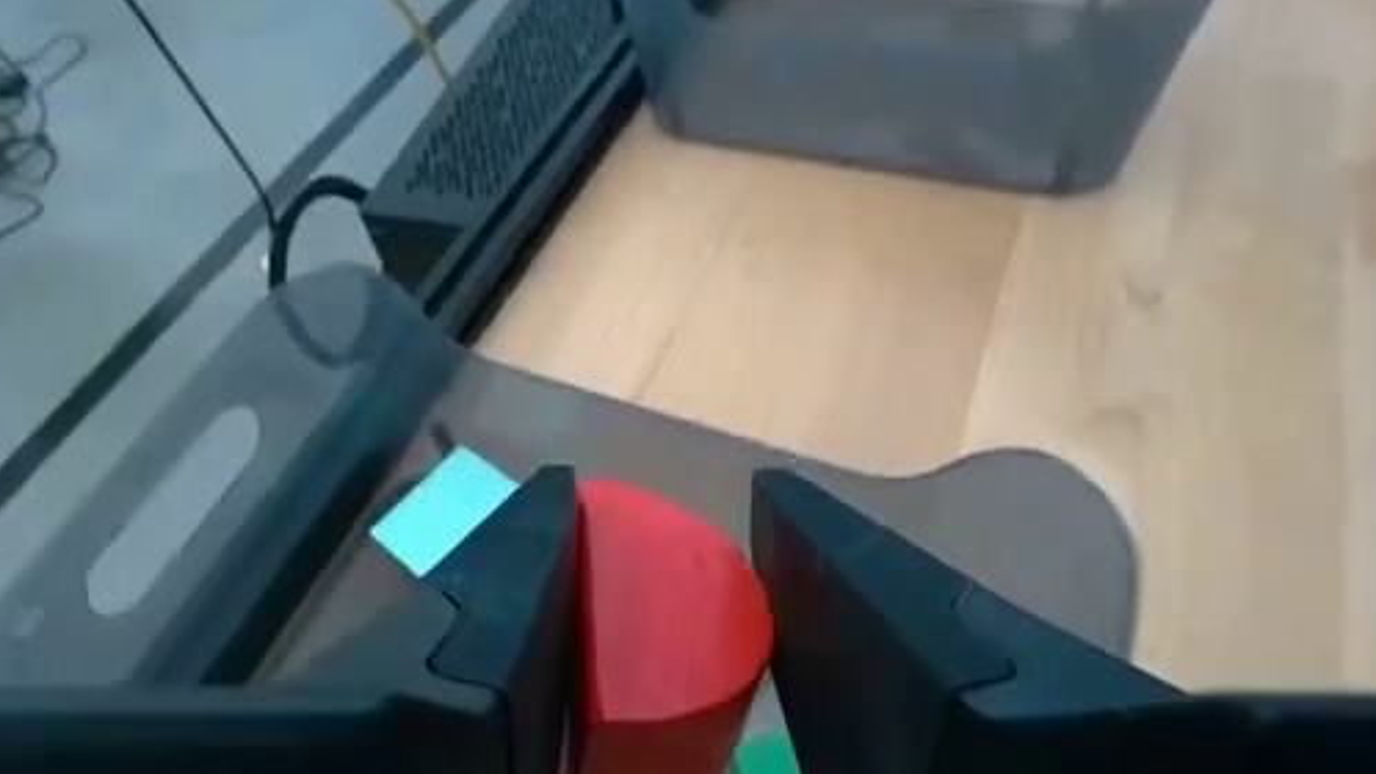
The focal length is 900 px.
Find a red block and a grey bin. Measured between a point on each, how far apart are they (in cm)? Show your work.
Red block: at (675, 617), depth ≈ 8.9 cm
Grey bin: at (871, 1), depth ≈ 40.2 cm
Offset in the image plane ≈ 22.6 cm
Depth offset = 40.2 − 8.9 = 31.3 cm
Distance = √(offset in the image plane² + depth offset²) = √(22.6² + 31.3²) = 38.6 cm
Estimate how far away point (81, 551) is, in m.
0.19
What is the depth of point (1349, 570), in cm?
22.2
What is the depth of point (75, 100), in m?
2.10
